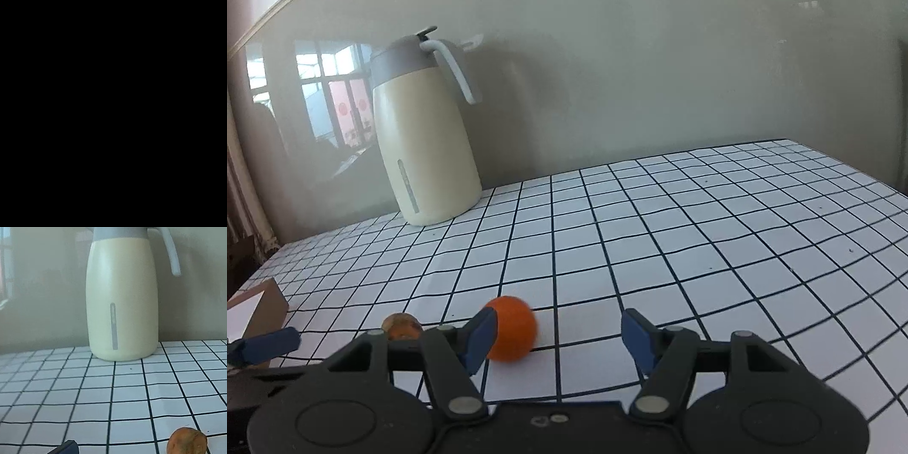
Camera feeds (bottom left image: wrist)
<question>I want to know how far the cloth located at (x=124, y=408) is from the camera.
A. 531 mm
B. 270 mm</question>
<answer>B</answer>
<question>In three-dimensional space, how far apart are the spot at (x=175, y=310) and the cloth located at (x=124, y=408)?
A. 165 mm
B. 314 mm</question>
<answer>B</answer>
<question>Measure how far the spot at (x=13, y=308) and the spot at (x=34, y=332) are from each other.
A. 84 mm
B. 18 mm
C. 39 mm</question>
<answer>A</answer>
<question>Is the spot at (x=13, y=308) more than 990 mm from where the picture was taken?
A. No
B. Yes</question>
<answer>A</answer>
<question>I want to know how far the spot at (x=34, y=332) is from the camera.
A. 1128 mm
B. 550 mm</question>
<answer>B</answer>
